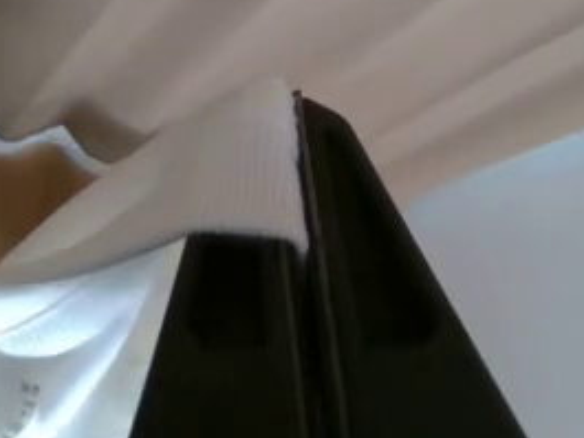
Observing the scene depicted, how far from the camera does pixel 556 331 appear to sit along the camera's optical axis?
3.737 ft

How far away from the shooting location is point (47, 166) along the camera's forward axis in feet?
4.065

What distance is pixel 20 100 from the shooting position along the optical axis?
1074 mm

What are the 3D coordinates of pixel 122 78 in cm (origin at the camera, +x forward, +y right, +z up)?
(98.8, -24.6, 20.3)

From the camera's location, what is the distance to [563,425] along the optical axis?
1120mm

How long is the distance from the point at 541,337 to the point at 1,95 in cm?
92.1

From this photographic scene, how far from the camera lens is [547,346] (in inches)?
45.13

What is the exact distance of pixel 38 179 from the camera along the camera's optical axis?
1.226 metres

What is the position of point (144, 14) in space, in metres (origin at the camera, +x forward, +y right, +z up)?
(0.840, -0.183, 0.252)

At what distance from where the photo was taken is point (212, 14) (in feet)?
2.762

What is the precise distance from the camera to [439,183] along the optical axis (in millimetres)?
1286

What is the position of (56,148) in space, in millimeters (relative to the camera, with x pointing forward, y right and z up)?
(1254, -432, 129)

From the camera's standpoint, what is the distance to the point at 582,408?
43.22 inches
